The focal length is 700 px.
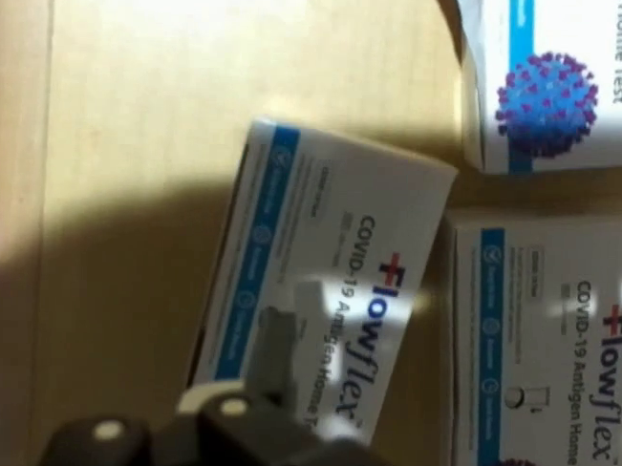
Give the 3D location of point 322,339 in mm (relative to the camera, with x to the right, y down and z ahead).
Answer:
(4, 35, 231)

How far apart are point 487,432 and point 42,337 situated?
0.162 metres

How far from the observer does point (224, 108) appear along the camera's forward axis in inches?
9.45

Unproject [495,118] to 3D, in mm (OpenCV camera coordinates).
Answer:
(56, -34, 210)

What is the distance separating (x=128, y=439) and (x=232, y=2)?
0.164 m

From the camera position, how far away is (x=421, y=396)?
0.268 meters

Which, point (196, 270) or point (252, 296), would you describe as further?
point (196, 270)

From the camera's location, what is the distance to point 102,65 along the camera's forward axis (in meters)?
0.236

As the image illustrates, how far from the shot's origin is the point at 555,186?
0.813 feet

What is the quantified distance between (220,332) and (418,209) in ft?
0.249

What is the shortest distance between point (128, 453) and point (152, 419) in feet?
0.568

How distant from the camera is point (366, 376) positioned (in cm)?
23.5

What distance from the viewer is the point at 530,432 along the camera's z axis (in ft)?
0.764

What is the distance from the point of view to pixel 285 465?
9.3 cm

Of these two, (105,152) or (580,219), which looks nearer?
(580,219)

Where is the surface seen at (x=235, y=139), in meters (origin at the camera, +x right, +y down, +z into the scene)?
(-0.025, -0.032, 0.242)

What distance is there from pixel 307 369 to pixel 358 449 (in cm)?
13.8

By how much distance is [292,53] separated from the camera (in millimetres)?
236

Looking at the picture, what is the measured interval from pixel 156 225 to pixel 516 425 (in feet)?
0.466

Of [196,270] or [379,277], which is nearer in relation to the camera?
[379,277]

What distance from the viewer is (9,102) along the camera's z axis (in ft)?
0.784
